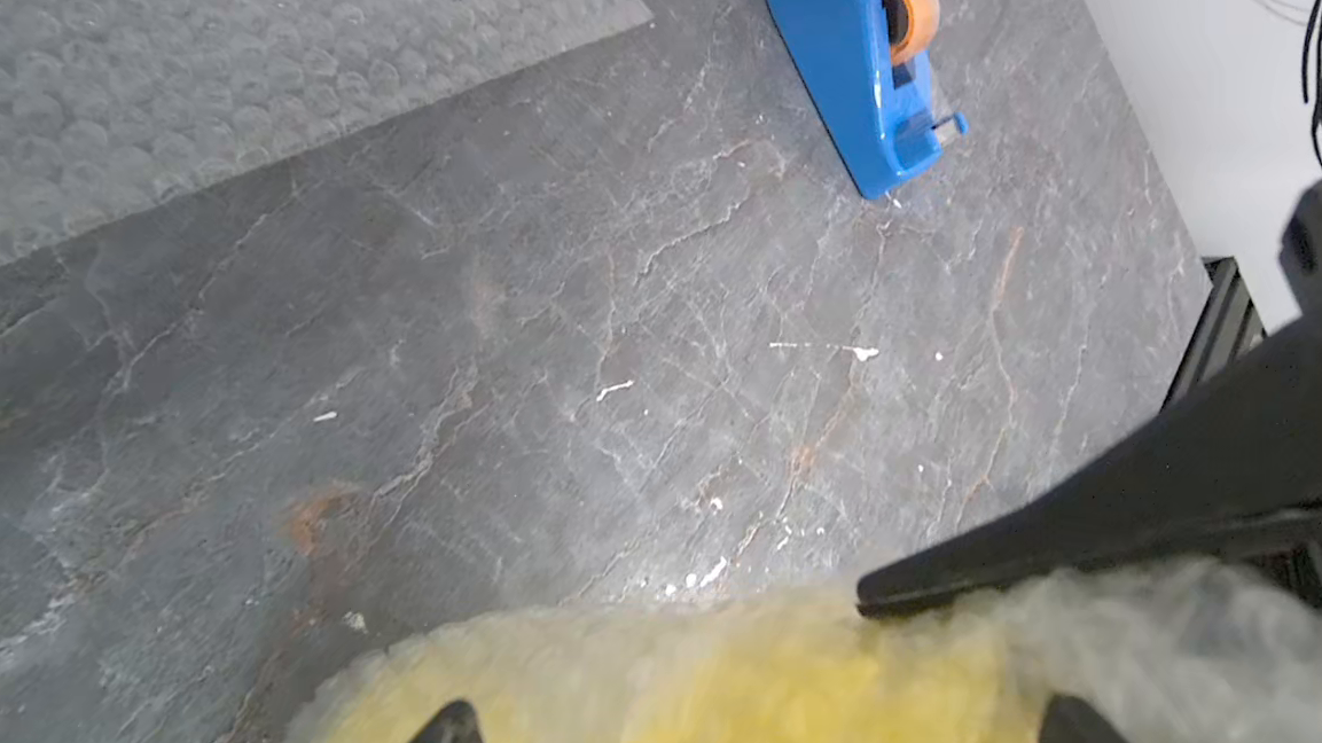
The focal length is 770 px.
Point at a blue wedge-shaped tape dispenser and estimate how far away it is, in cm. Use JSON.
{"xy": [858, 60], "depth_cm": 35.4}
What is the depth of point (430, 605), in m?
0.220
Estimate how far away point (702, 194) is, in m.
0.318
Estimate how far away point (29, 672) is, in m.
0.167
